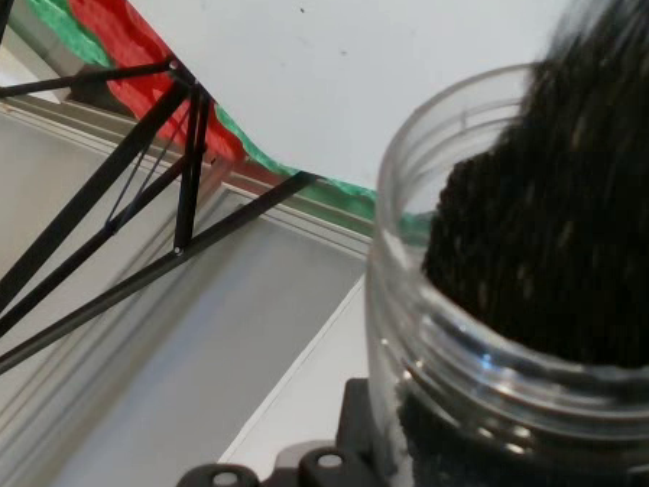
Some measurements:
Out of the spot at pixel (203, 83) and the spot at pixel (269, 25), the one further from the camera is the spot at pixel (203, 83).
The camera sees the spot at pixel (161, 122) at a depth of 91.4 cm.
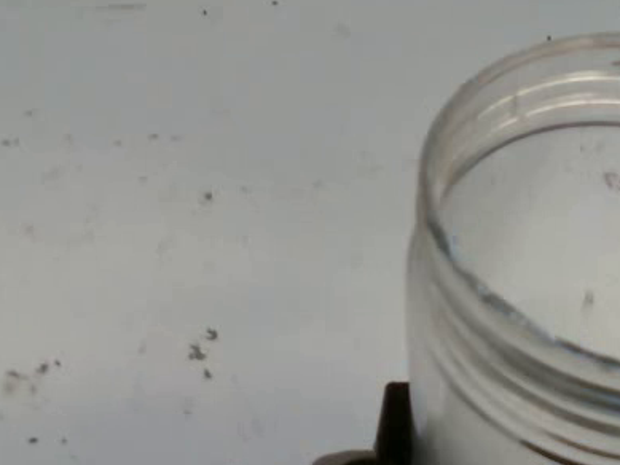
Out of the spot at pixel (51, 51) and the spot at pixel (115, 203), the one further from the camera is the spot at pixel (51, 51).
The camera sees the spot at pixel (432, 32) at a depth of 53.7 cm.
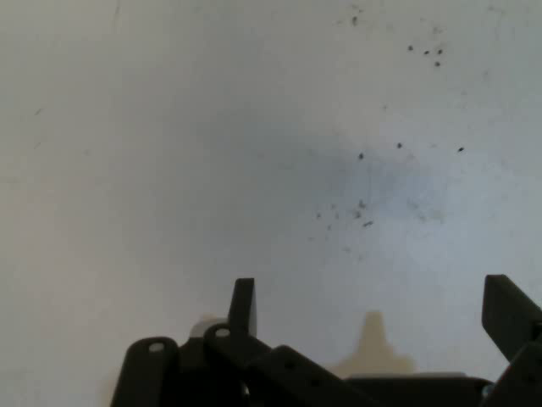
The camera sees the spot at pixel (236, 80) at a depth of 31.7 cm.
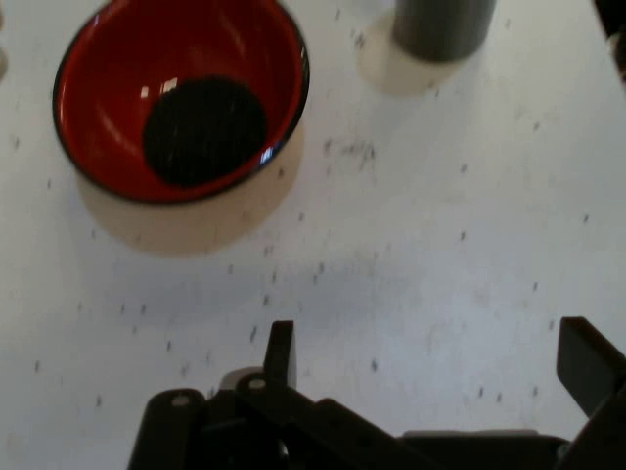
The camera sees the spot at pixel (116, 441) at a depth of 34.4 cm.
